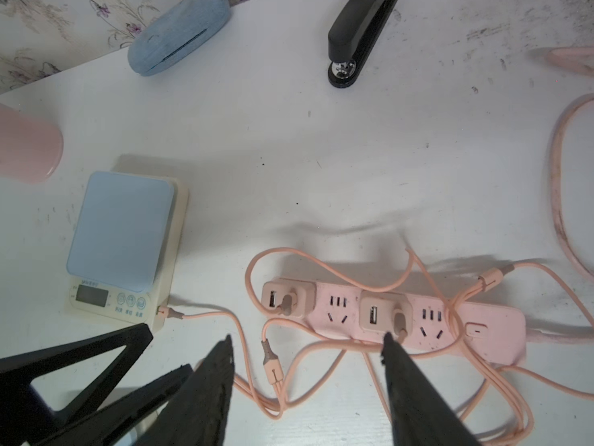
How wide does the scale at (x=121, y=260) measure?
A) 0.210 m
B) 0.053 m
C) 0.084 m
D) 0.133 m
D

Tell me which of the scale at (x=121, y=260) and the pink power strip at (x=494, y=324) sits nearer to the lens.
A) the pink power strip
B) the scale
A

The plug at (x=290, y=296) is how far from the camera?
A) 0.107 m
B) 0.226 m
B

